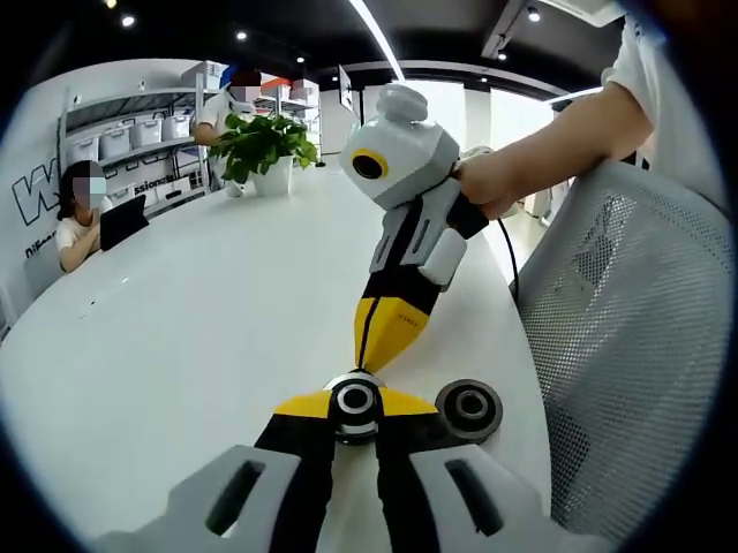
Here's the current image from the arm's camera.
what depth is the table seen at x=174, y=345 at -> 0.172 meters.
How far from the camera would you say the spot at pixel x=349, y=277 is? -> 0.274 meters.
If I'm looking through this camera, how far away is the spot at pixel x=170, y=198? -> 1.679 meters.
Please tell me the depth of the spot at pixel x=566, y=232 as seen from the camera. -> 0.184 meters.
